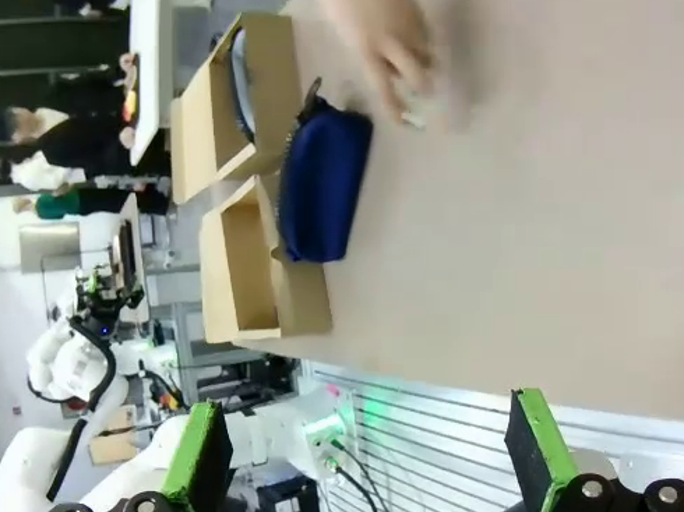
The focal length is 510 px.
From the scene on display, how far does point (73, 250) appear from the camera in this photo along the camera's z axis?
200.97 inches

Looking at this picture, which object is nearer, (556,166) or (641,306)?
(641,306)

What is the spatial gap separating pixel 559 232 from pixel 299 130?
1.110ft

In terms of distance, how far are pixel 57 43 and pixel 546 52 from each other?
6.430 m

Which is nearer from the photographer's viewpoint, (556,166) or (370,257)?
(556,166)

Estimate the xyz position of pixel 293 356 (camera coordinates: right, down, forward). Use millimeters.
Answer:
(-85, 176, 877)

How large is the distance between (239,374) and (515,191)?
237.6 centimetres

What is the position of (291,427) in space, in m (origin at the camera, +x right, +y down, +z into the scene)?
(-0.102, 0.344, 0.978)

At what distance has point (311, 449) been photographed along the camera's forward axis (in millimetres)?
973

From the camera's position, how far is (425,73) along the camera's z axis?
44.2 centimetres

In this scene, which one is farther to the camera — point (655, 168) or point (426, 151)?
point (426, 151)

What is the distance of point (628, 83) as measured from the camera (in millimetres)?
333

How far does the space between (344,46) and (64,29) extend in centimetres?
616.5

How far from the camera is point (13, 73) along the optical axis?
488.4 centimetres

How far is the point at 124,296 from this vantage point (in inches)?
41.45

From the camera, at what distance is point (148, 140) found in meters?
1.932

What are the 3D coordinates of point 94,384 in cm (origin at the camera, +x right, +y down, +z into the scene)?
(-56.1, 28.6, 103.0)

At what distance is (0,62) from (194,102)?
5707 mm

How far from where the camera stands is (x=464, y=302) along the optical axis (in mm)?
516

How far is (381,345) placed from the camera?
2.127ft

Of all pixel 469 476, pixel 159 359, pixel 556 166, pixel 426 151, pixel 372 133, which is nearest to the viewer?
pixel 556 166

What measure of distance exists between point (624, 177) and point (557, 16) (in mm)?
153

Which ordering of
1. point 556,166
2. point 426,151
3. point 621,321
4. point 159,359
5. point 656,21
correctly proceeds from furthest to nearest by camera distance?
point 159,359
point 426,151
point 556,166
point 621,321
point 656,21
